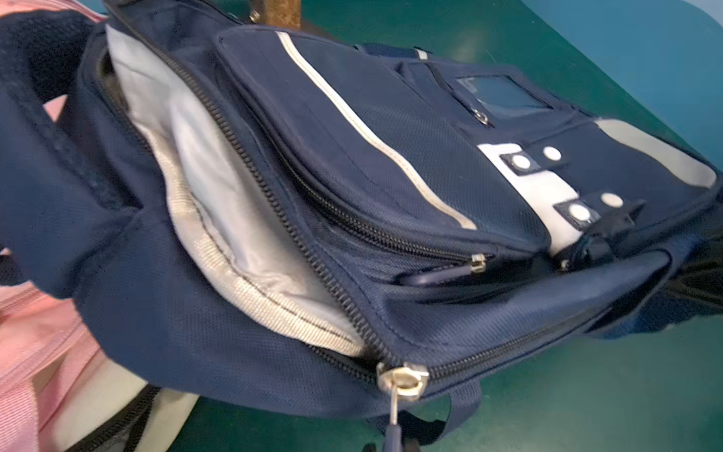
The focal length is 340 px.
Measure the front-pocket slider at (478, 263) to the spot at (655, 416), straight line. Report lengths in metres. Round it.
0.24 m.
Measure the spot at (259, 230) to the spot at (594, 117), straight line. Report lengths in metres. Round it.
0.41 m.
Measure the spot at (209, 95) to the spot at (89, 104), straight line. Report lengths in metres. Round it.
0.06 m.
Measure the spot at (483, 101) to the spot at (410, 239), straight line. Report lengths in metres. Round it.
0.28 m.
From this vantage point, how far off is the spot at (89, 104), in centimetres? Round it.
16 cm.
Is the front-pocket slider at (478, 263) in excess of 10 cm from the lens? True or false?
True.
